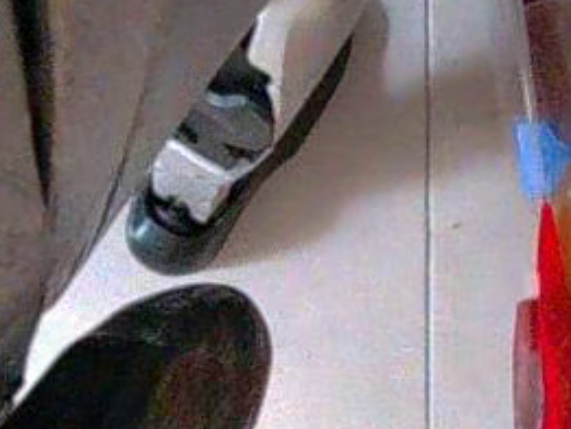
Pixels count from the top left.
Am I right that the spot at pixel (42, 414) is closer to the camera than the spot at pixel (399, 401), or not? (yes/no)
Yes
Am I right that the spot at pixel (228, 309) is closer to the camera than the spot at pixel (351, 82), or not? (yes/no)
Yes
Am I right that the spot at pixel (117, 322) is closer to the camera than the spot at pixel (375, 285), or not? (yes/no)
Yes
What distance separates the spot at pixel (353, 401) from the camera? [cm] No need to be exact. Write numbers in words.
Sixty-four centimetres
Calculate the distance from the spot at pixel (351, 82) to the spot at pixel (399, 401). [cm] No need to be exact. Write numbers in words.
Twenty-three centimetres
Not the pixel distance, the real one: how far is the spot at pixel (42, 414) from the spot at pixel (353, 401)? [cm] No need to be exact. Write numbers in words.
Fifty-nine centimetres
